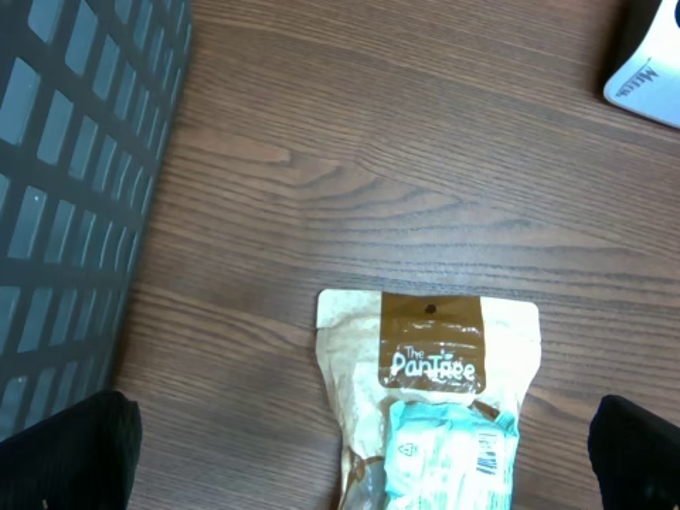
jaw tips to the snack pouch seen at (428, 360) forward along the gripper's pointing direction: 6.5 inches
the snack pouch lateral position vs fingertips: right by 1.9 inches
the barcode seen at (488, 461) gripper-relative location: right by 3.1 inches, down by 6.1 inches and forward by 4.6 inches
